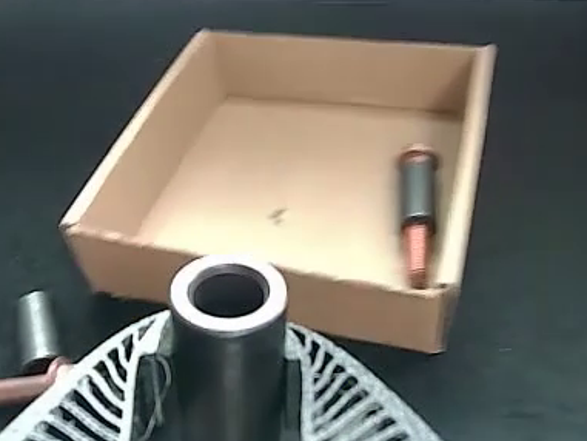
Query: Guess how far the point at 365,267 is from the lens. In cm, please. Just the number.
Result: 30.8
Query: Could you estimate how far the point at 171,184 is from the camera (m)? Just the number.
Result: 0.356
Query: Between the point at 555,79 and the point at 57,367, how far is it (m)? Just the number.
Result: 0.309
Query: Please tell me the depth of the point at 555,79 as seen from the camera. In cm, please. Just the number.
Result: 40.8
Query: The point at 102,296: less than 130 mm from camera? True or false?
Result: False.
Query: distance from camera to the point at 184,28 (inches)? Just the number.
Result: 18.7
